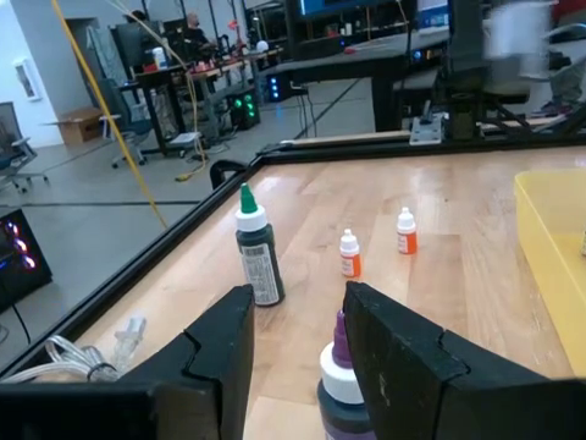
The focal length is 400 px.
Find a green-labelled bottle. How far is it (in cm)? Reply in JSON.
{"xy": [254, 230], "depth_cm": 35.3}
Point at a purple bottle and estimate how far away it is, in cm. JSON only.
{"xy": [342, 403], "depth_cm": 21.7}
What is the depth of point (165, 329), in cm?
38.2
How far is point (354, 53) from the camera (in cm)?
115.3
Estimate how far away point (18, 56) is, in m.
4.830
